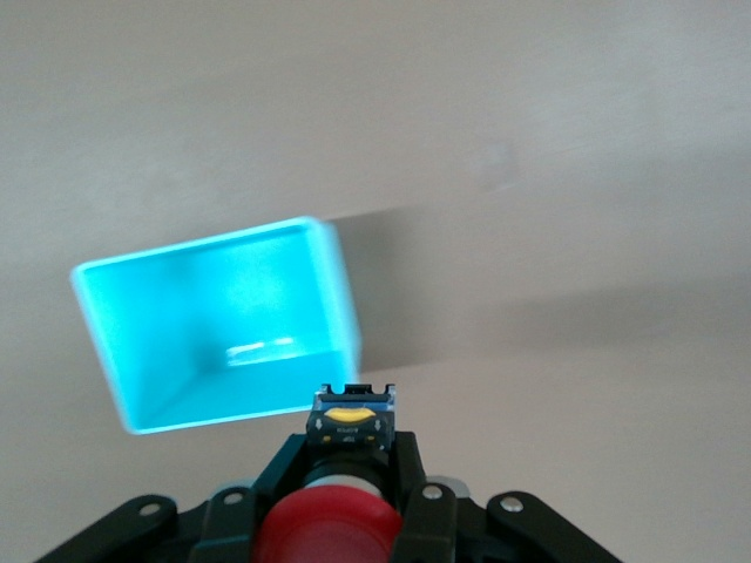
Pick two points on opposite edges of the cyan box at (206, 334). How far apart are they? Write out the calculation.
Physical size ≈ 15.8 cm
Edges: (99, 357), (352, 303)
Apparent size = √((352 - 99)² + (357 - 303)²) = 259 px
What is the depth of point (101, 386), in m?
0.35
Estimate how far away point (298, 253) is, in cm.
31.2
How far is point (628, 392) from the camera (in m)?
0.31
